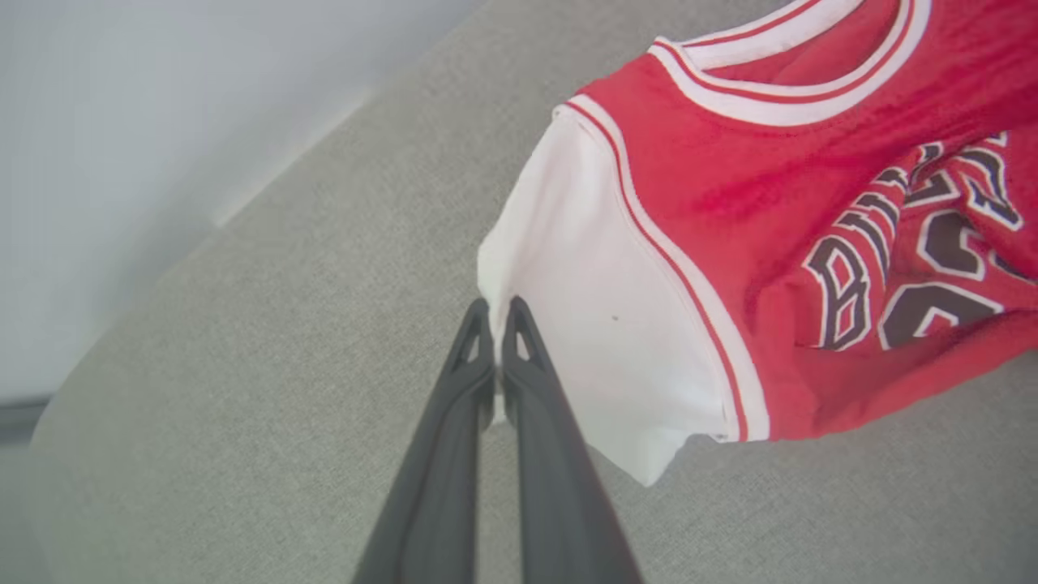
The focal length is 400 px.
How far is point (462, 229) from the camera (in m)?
0.255
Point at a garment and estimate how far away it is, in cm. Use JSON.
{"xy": [762, 242], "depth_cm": 18.9}
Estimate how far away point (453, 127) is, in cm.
27.5
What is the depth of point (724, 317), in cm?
17.1
